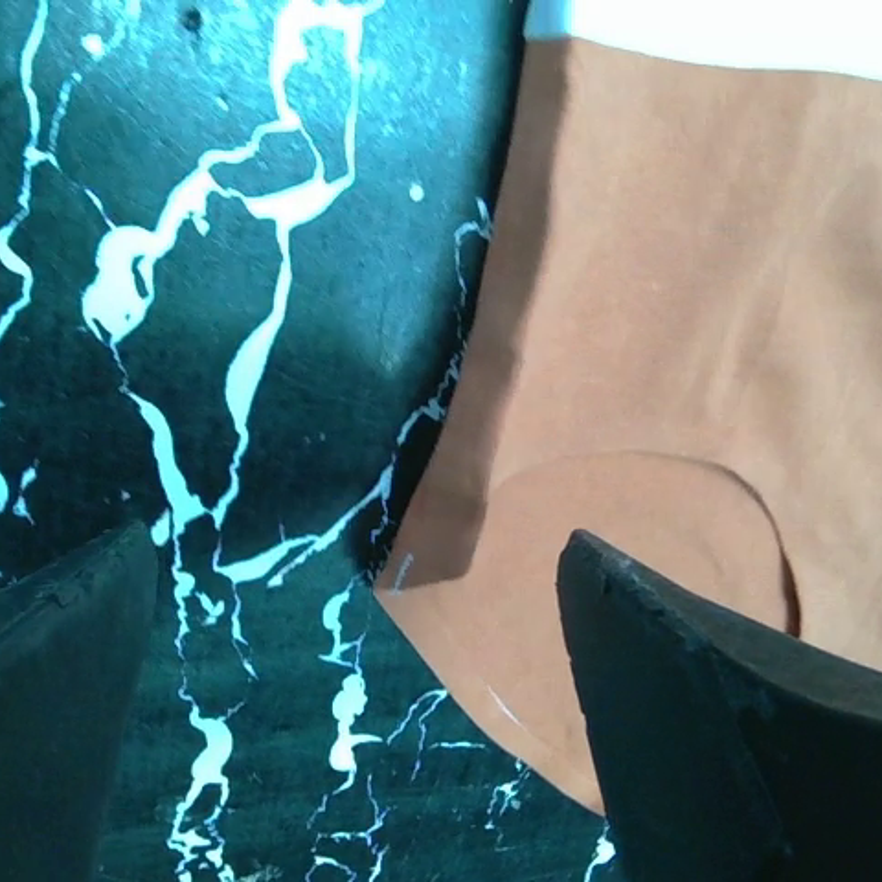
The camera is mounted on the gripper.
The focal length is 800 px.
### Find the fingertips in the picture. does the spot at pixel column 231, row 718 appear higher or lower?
lower

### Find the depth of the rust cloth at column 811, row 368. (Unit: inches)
roughly 8.0 inches

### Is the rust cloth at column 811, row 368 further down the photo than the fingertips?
no

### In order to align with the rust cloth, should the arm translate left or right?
right

